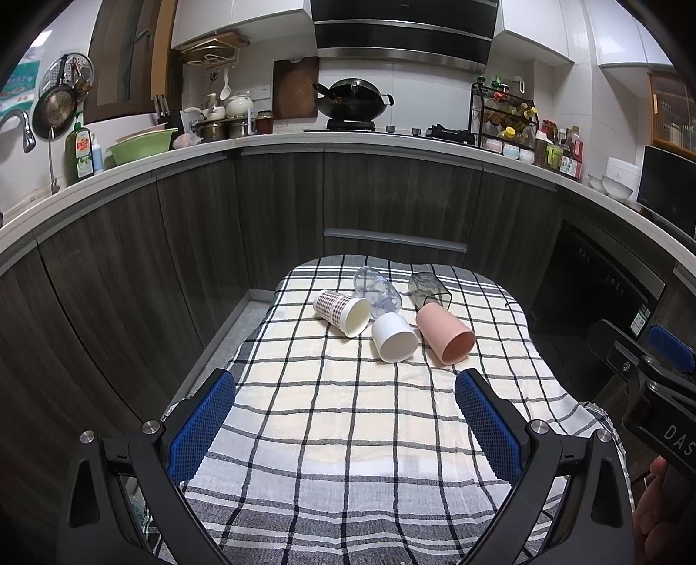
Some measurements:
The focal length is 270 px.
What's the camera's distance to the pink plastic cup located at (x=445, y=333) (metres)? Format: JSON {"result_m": 0.409}
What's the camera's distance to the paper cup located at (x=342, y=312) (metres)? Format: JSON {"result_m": 0.453}
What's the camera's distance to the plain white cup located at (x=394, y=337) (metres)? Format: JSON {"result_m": 0.402}
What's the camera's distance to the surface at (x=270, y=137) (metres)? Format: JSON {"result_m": 0.843}
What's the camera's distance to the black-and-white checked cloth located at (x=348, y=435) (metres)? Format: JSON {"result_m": 0.317}
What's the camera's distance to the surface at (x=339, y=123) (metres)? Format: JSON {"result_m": 0.985}
